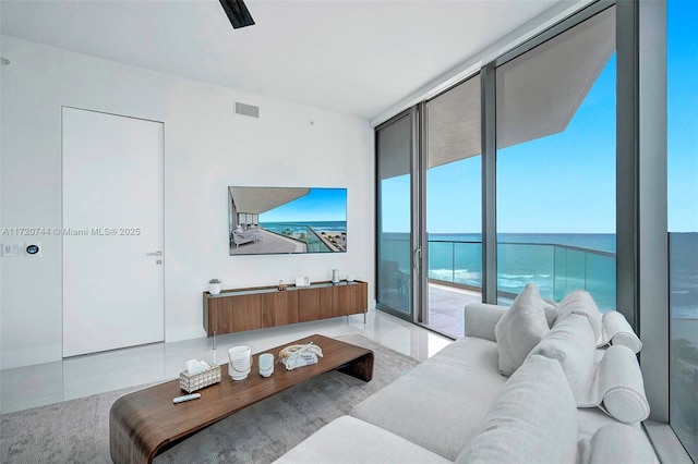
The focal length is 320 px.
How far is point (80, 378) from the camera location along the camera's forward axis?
2746 mm

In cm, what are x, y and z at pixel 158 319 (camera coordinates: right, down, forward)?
(-213, 98, 364)

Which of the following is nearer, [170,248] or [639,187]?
[639,187]

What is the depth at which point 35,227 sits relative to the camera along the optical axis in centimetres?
306

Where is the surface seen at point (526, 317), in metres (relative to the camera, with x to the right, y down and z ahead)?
(0.96, 0.47, 1.76)

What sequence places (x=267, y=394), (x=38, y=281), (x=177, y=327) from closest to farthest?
(x=267, y=394) → (x=38, y=281) → (x=177, y=327)

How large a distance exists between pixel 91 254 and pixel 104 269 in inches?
7.7

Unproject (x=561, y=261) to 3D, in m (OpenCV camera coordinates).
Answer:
(1.73, 0.25, 2.65)

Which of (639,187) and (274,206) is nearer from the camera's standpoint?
(639,187)

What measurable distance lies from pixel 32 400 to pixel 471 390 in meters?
3.04

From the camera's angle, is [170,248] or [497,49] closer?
[497,49]

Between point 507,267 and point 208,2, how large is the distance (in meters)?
3.36

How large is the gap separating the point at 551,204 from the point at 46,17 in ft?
14.6

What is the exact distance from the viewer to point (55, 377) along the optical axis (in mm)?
2770

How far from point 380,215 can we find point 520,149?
95.5 inches

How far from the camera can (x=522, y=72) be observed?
9.64 feet

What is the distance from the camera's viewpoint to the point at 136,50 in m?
3.17

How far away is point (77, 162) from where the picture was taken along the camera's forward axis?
327cm

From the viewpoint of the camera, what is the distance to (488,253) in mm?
3156

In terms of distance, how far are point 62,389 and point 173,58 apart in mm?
3143

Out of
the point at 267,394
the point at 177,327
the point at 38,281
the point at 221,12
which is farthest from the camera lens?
the point at 177,327

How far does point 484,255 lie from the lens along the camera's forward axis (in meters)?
3.19

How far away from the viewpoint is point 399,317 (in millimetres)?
4582
